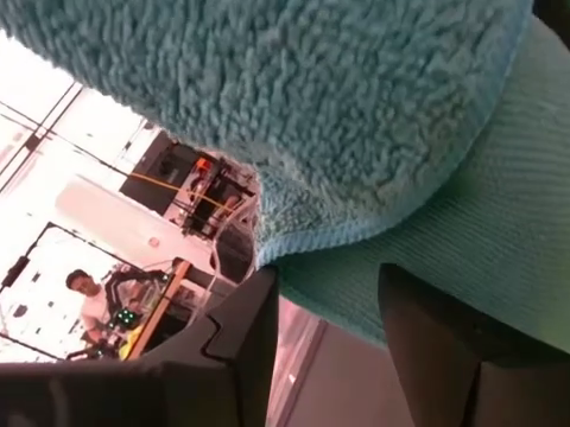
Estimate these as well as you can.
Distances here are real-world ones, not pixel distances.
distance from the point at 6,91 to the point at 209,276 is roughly 2212 mm
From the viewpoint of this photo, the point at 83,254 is 3113 mm away.
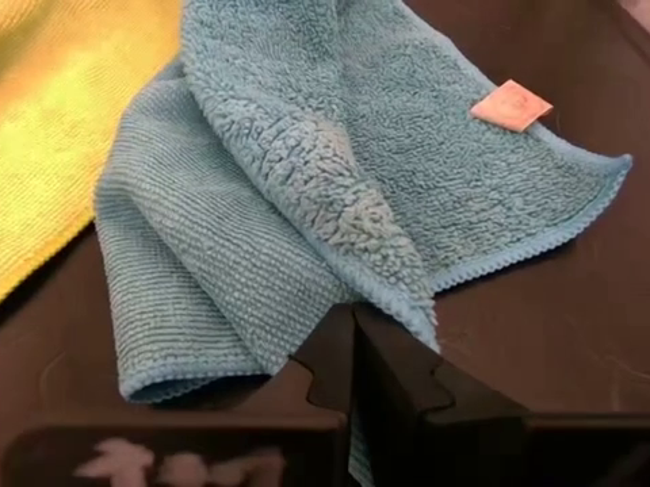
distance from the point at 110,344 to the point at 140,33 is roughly 156 mm
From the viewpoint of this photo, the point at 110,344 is 116 mm away.
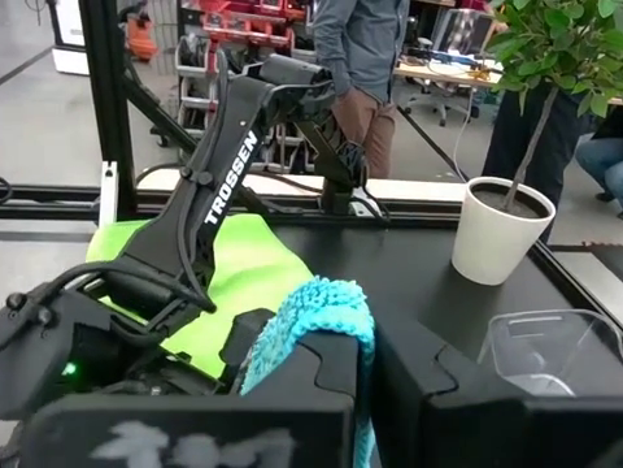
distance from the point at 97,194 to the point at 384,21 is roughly 1195 mm
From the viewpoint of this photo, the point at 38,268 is 562 mm away.
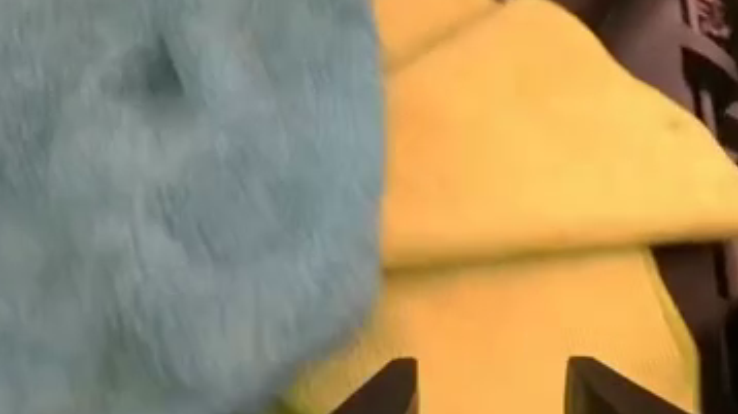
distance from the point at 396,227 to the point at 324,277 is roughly 46 mm
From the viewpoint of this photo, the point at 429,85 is 233 mm away.
